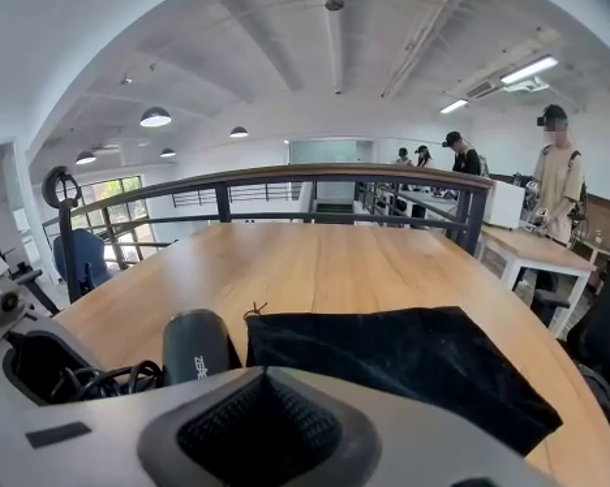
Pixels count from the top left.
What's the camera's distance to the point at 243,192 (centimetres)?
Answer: 676 centimetres.
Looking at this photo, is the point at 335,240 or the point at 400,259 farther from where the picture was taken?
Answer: The point at 335,240.
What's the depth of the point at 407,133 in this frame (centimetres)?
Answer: 530 centimetres.
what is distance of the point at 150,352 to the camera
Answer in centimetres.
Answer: 19 centimetres.
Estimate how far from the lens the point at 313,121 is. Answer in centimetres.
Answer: 556 centimetres.
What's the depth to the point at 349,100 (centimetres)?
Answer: 506 centimetres.
